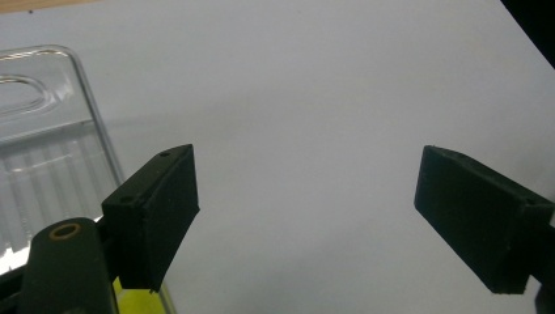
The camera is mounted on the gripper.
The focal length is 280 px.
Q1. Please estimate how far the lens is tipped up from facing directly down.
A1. 26 degrees

